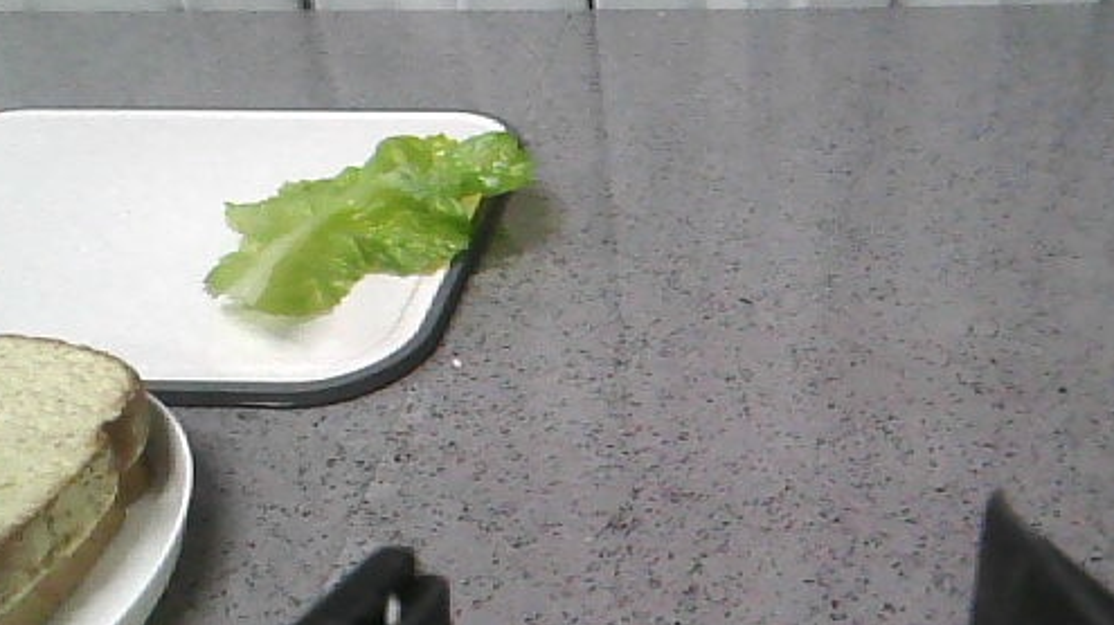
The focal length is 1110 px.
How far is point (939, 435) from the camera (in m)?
0.38
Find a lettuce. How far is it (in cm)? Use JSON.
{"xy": [367, 216], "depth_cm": 47.7}
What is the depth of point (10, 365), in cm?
35.9
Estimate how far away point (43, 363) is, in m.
0.36
